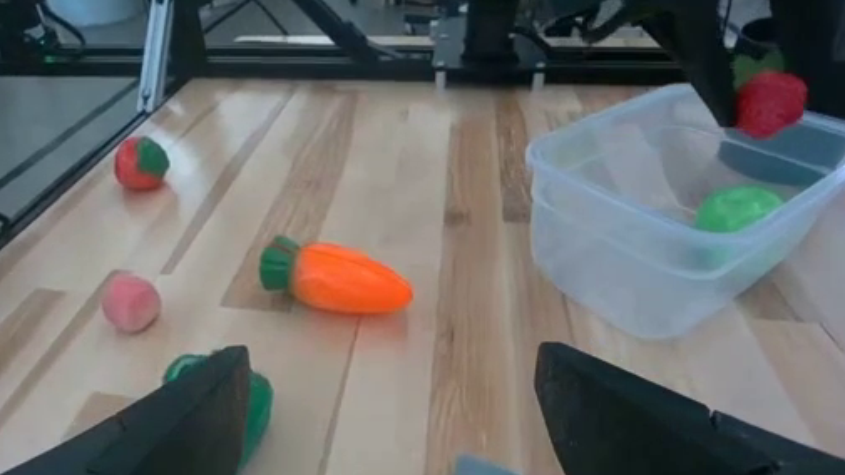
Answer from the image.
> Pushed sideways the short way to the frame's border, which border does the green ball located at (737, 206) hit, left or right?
Right
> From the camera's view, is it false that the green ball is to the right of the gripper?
No
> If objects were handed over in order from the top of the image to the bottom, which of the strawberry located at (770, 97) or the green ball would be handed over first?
The strawberry
